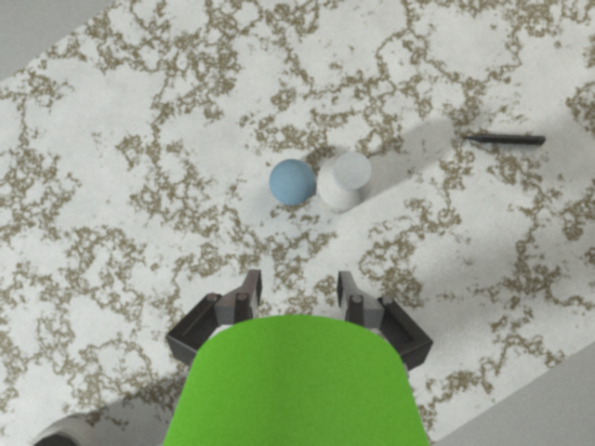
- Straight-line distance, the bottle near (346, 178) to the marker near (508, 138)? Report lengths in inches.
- About 10.4 in
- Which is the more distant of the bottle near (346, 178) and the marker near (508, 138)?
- The marker
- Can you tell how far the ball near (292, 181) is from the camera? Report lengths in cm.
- About 29.3 cm
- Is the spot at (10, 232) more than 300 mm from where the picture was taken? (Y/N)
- Y
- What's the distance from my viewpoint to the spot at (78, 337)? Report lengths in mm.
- About 358 mm
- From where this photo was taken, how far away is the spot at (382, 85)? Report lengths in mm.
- About 348 mm
